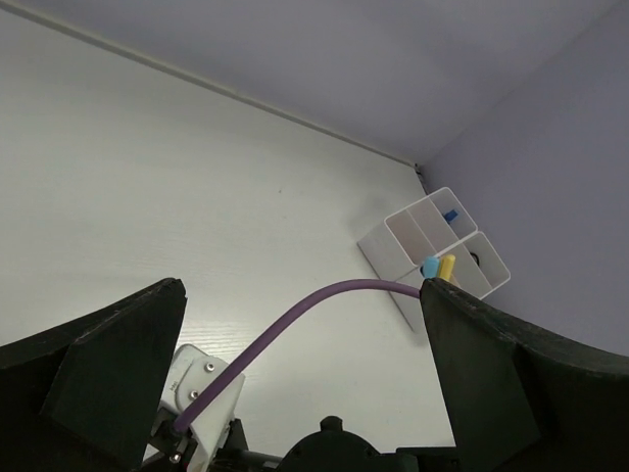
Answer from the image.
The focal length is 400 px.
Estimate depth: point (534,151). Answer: 84.3 centimetres
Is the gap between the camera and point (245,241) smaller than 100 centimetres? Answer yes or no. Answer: yes
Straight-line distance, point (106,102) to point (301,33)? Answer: 33.1 centimetres
